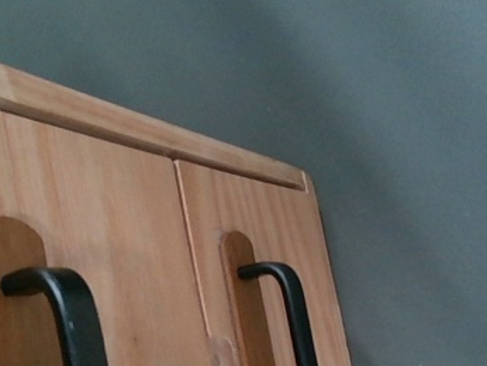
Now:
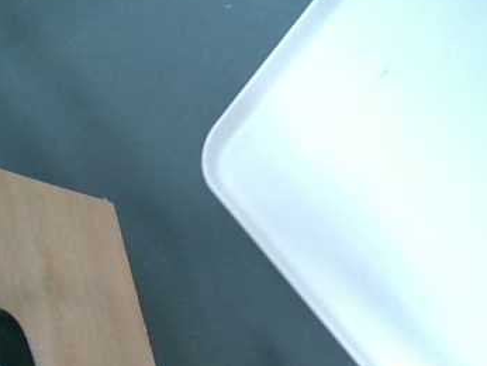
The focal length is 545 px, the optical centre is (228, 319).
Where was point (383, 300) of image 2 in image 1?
out of view
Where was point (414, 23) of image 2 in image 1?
out of view
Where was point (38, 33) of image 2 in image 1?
out of view
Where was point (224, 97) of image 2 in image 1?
out of view
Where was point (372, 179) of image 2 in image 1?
out of view
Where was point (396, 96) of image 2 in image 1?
out of view
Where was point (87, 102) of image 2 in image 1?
out of view
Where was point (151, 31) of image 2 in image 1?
out of view
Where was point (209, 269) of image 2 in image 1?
out of view
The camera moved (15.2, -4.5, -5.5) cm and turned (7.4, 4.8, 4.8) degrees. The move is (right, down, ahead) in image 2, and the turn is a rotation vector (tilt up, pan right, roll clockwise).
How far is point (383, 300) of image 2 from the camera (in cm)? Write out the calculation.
Same point in image 1: out of view, so can't triangulate
Estimated depth ≈ 35.5 cm
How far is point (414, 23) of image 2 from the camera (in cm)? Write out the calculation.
Same point in image 1: out of view, so can't triangulate
Estimated depth ≈ 34.4 cm
